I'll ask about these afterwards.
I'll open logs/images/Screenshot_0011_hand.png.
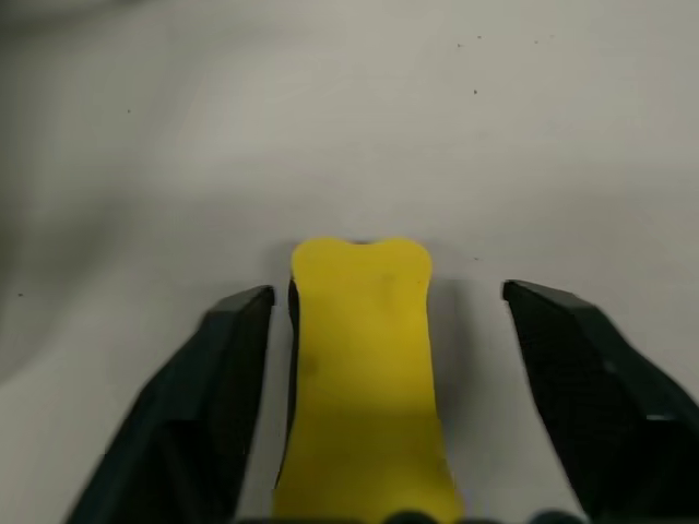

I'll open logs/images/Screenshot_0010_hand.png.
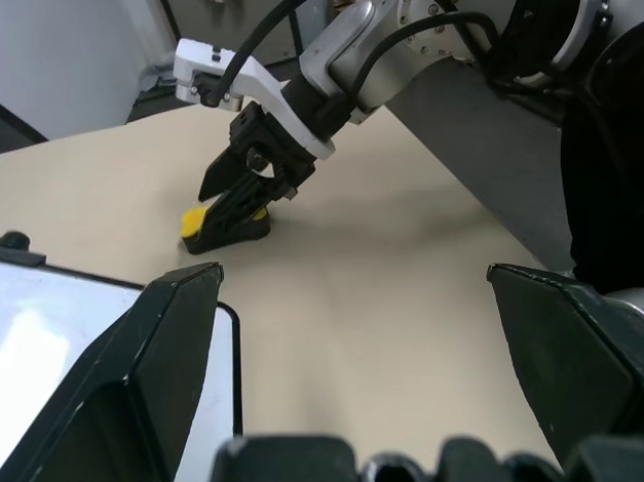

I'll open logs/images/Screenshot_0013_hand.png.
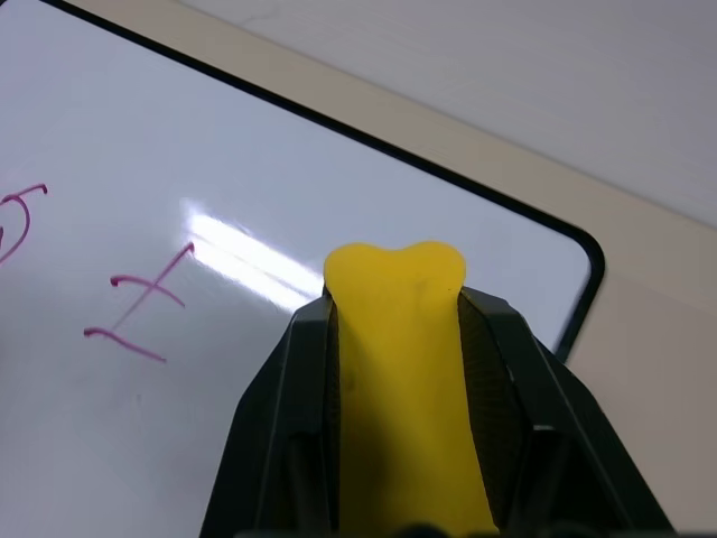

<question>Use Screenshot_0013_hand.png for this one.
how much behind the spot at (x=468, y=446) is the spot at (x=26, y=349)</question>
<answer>approx. 7.1 cm</answer>
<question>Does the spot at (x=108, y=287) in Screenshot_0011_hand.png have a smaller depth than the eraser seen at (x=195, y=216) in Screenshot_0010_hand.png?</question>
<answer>yes</answer>
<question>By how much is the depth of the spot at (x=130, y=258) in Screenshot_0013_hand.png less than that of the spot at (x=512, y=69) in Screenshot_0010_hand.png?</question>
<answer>7.3 cm</answer>
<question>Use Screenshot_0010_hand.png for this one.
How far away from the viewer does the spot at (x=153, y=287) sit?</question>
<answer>approx. 7.5 cm</answer>
